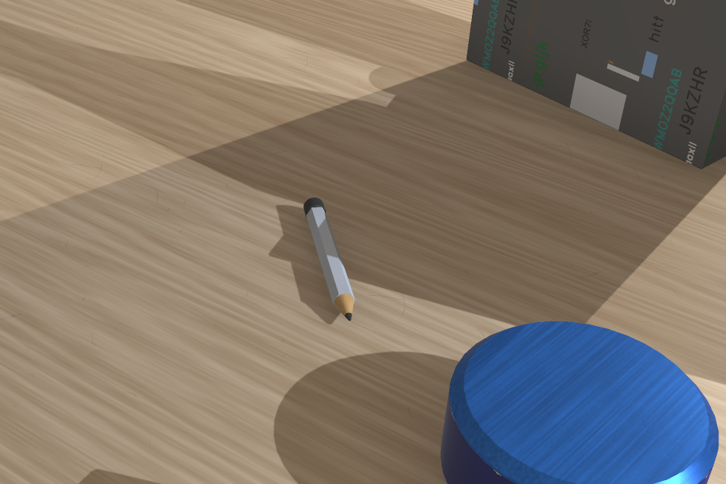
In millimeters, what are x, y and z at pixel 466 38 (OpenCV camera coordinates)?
(67, -132, 656)

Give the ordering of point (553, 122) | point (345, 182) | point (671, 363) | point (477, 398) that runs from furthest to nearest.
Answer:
point (553, 122)
point (345, 182)
point (671, 363)
point (477, 398)

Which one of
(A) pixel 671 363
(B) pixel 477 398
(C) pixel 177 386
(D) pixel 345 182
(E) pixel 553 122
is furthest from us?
(E) pixel 553 122

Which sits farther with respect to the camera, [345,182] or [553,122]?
[553,122]

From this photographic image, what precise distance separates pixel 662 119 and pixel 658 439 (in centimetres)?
26.9

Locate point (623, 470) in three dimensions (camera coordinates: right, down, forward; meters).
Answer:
(0.076, 0.067, 0.294)

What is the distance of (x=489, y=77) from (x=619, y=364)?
30.6cm

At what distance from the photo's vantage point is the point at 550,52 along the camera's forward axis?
1.885 ft

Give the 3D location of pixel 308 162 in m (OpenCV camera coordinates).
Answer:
(-0.027, -0.040, 0.506)

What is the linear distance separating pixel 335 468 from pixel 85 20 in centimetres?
40.8

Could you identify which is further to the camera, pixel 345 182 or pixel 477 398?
pixel 345 182

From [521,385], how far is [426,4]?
43.6 centimetres

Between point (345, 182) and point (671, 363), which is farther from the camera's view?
point (345, 182)

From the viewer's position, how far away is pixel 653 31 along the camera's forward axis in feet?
1.708

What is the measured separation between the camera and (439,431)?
0.352m

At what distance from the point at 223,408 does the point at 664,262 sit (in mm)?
213

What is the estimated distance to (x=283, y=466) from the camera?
1.095ft

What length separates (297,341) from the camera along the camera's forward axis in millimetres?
388

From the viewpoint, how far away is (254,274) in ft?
1.388

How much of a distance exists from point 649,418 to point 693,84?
0.254 metres

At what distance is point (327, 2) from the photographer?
694 millimetres

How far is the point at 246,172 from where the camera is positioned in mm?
494

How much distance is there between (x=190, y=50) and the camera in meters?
0.611
